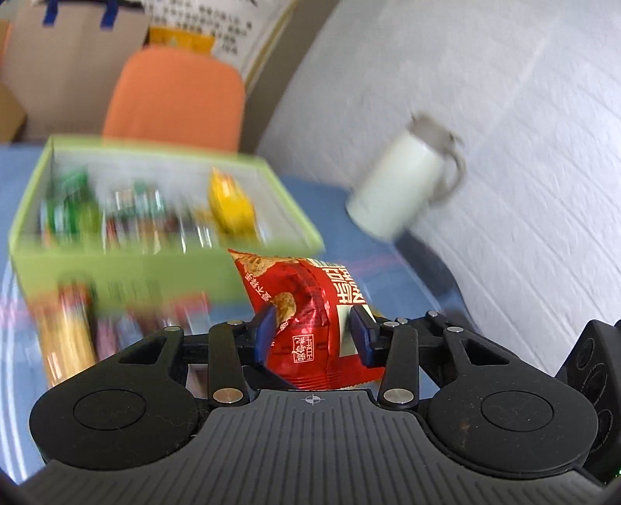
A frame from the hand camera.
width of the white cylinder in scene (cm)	13
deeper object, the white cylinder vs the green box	white cylinder
